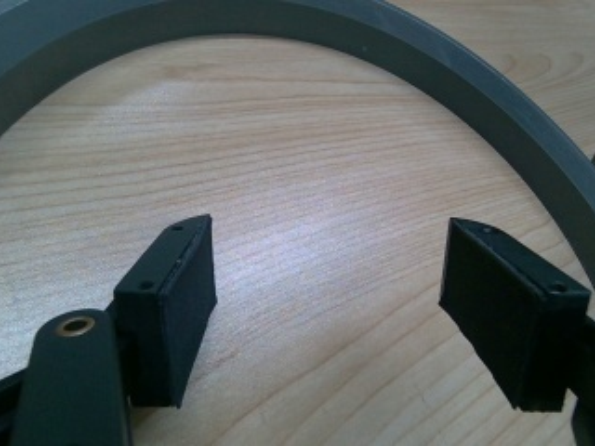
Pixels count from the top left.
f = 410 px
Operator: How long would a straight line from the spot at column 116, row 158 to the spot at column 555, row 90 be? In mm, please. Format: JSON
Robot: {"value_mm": 260}
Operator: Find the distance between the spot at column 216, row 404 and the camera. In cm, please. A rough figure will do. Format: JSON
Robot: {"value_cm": 10}
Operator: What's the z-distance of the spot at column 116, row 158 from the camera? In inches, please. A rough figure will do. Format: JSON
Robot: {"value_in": 4}
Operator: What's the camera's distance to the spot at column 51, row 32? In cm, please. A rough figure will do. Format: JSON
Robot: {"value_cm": 10}
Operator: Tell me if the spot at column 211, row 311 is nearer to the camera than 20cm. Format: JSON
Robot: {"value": true}
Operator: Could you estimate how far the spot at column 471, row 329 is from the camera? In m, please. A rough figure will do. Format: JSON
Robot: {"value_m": 0.08}
